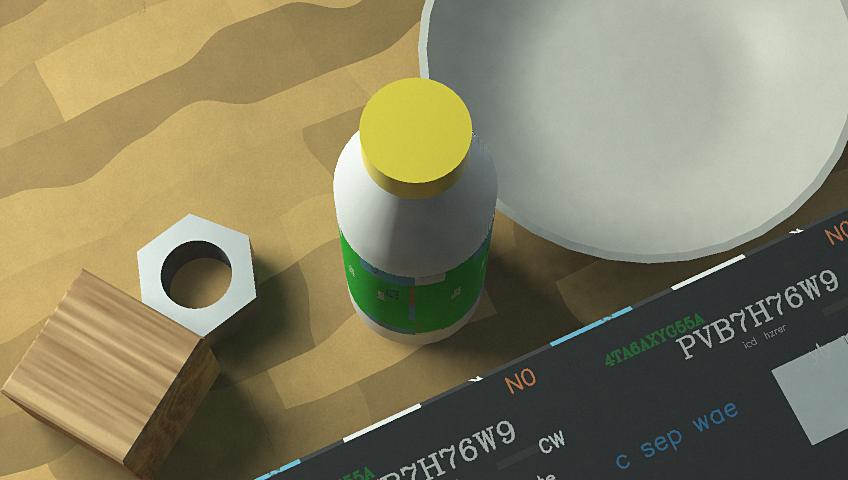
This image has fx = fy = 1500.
How far is the bottle located at <415, 212> from me, looking through this camera (centimeters)? Digits only.
41.3
Which one is deeper in the image, the block located at <114, 376> or the spot at <609, 355>?
block located at <114, 376>
Between the spot at <456, 380> and the nut located at <188, 248>, what's the distance (centimeters)? Digits only.
10.4
The spot at <451, 107> and the nut located at <188, 248>: which is further from the camera?
nut located at <188, 248>
What's the depth to the spot at <456, 380> (centimeters)? Digits only.
52.1
Taking depth into account, what's the distance between the block located at <114, 376> and the spot at <456, 78> (centimeters)? Digits only.
16.1
Give the 3D distance separating the bottle located at <415, 212> and the spot at <609, 355>. Answer in centimeters. Digits only.
18.9
